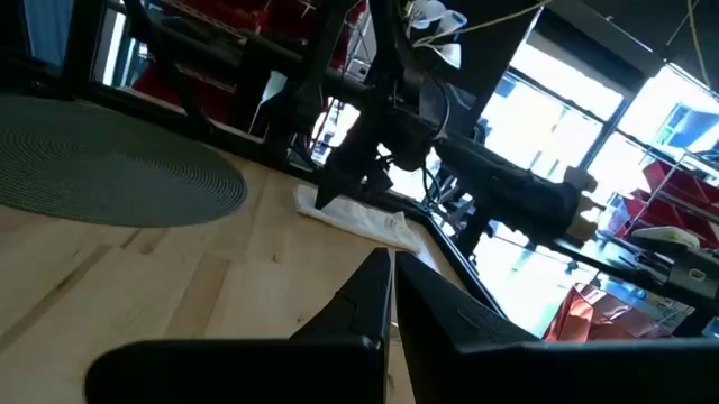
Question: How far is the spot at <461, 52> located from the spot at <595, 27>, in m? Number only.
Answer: 1.63

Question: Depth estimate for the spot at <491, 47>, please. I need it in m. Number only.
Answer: 2.82

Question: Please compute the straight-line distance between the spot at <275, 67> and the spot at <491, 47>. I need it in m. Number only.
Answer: 2.37

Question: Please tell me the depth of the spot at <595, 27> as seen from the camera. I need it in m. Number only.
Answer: 3.36

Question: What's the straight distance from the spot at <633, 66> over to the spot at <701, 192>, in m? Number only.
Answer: 1.76

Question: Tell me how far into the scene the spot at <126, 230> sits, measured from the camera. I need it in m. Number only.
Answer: 0.38

